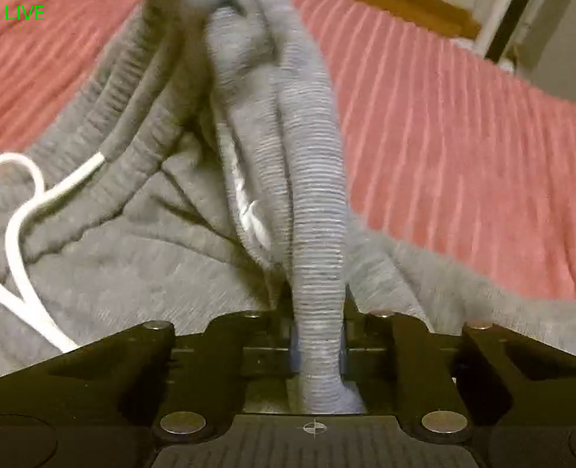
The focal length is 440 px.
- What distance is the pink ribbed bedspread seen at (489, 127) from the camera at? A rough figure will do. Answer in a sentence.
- The range from the camera to the pink ribbed bedspread seen at (489, 127) is 0.29 meters.
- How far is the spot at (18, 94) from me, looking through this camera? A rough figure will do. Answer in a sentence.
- Seen from the camera, the spot at (18, 94) lies at a depth of 0.24 meters.
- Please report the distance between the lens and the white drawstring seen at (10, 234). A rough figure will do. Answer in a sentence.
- In this image, the depth of the white drawstring seen at (10, 234) is roughly 0.17 meters.
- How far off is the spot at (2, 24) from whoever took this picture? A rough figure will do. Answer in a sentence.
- The z-distance from the camera to the spot at (2, 24) is 0.27 meters.
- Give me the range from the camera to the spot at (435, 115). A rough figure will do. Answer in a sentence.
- The photo places the spot at (435, 115) at a depth of 0.28 meters.
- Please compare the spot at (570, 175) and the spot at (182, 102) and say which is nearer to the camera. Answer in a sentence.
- From the camera's viewpoint, the closer of the spot at (570, 175) and the spot at (182, 102) is the spot at (182, 102).
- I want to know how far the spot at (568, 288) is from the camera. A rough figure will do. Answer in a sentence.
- The photo places the spot at (568, 288) at a depth of 0.22 meters.
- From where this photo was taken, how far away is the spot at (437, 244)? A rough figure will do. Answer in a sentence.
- The distance between the camera and the spot at (437, 244) comes out to 0.22 meters.
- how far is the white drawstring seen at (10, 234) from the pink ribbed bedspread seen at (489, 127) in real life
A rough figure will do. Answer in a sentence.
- In the real scene, the pink ribbed bedspread seen at (489, 127) and the white drawstring seen at (10, 234) are separated by 0.30 meters, point to point.
